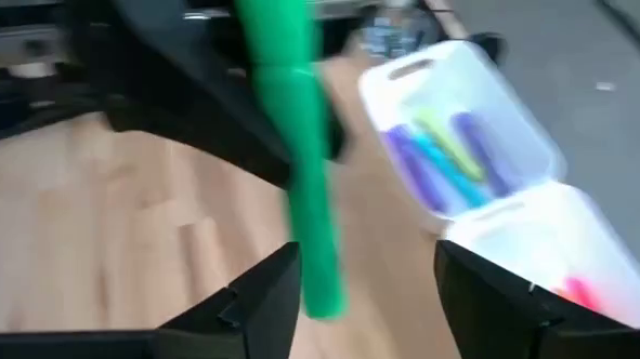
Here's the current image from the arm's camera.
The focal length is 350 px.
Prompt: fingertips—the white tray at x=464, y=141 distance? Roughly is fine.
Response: 36 cm

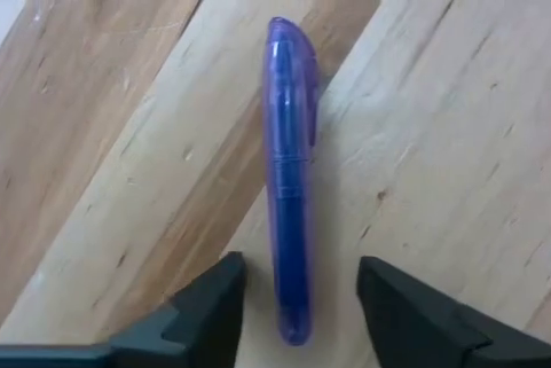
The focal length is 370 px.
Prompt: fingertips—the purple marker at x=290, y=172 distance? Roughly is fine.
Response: 4 cm

